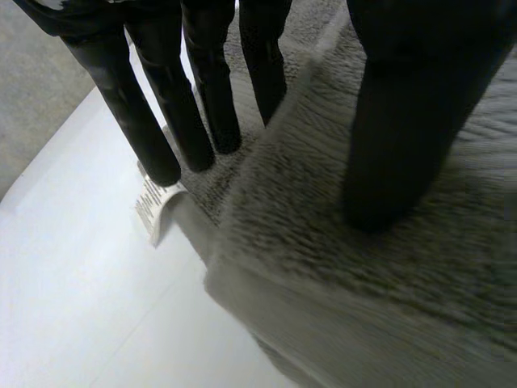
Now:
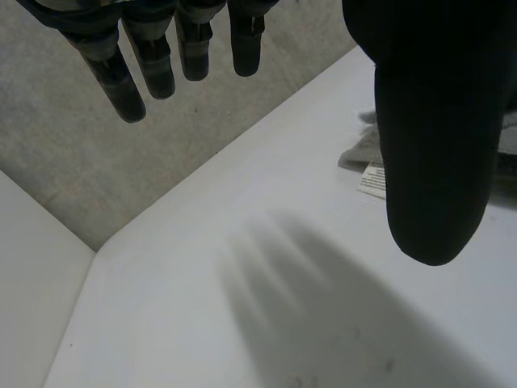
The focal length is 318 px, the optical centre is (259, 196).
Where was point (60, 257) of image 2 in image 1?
out of view
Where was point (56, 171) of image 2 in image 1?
out of view
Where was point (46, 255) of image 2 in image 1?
out of view
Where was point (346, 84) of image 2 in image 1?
out of view
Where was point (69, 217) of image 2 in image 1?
out of view
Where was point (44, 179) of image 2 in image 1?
out of view
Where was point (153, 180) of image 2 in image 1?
[42, 108]
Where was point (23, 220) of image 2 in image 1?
out of view
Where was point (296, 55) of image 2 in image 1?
out of view
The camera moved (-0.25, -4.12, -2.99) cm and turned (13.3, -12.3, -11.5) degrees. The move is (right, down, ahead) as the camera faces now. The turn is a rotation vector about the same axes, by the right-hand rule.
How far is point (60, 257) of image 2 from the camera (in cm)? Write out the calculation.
Match in image 1: out of view, so can't triangulate
Depth ≈ 54.9 cm
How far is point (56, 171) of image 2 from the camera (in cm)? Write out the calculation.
Match in image 1: out of view, so can't triangulate
Depth ≈ 61.8 cm
